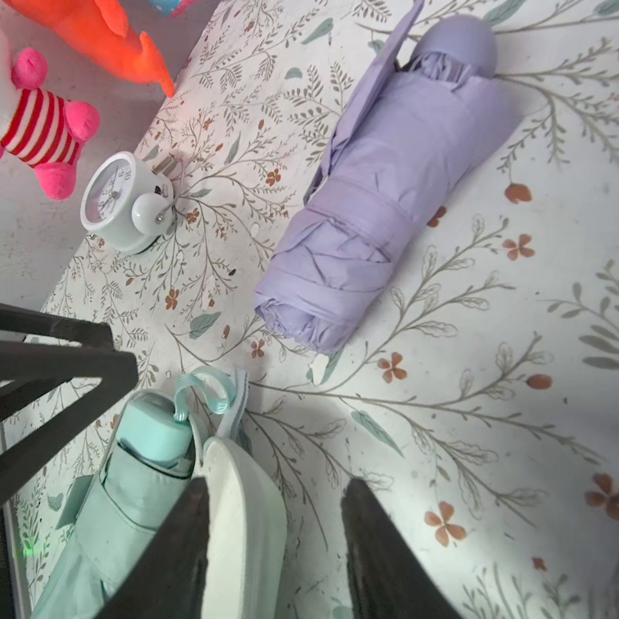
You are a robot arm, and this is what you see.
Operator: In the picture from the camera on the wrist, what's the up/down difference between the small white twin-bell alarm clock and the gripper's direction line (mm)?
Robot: up by 24 mm
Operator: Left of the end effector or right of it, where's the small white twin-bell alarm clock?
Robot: left
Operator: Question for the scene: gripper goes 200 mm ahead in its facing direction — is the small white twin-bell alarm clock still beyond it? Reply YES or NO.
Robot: YES
